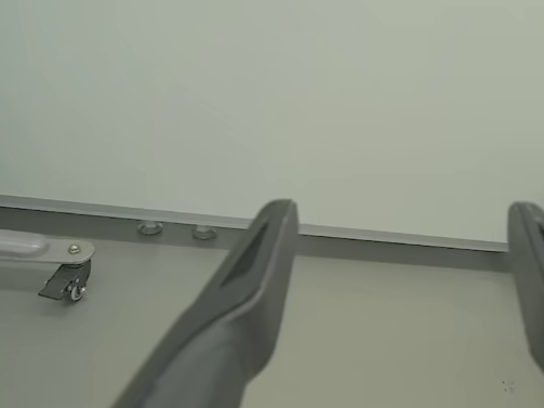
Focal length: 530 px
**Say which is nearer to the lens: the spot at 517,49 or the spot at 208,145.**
The spot at 517,49, by the look of it.

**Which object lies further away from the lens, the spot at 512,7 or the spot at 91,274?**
That's the spot at 91,274.

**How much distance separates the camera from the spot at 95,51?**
The depth is 740 millimetres.

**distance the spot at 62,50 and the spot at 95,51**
Approximately 41 millimetres.

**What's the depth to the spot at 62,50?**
Looks like 741 millimetres.

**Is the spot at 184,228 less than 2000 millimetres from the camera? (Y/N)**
Y

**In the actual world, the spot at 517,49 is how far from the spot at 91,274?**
Roughly 707 millimetres.

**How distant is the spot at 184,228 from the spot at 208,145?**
219 millimetres or so.

